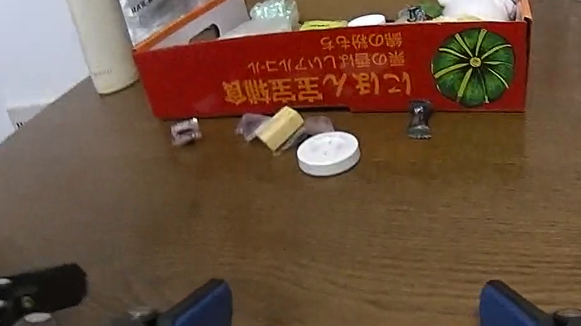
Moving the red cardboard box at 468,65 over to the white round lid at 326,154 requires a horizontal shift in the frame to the left.
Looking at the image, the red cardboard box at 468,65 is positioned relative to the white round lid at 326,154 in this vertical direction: up.
